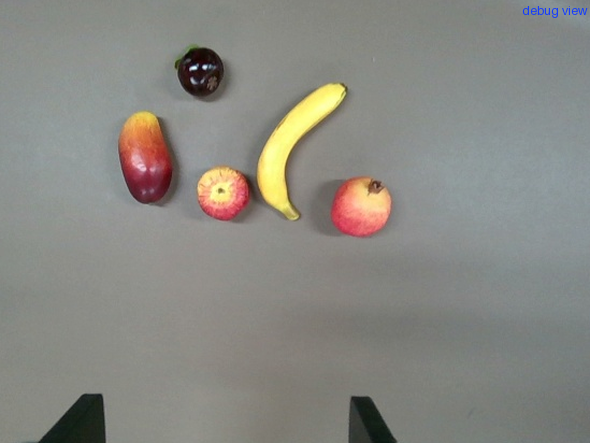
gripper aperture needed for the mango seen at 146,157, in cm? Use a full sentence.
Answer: The width of the mango seen at 146,157 is 6.5 centimeters.
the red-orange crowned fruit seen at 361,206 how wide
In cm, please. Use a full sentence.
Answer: Width-wise, the red-orange crowned fruit seen at 361,206 comes in at 7.2 centimeters.
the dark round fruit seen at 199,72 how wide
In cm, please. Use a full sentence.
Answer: The dark round fruit seen at 199,72 measures 5.8 centimeters across.
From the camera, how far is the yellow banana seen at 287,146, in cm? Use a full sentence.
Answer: The depth at the yellow banana seen at 287,146 is 55.3 centimeters.
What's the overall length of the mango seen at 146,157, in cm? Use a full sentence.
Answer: Tip to tip, the mango seen at 146,157 measures about 11.7 centimeters.
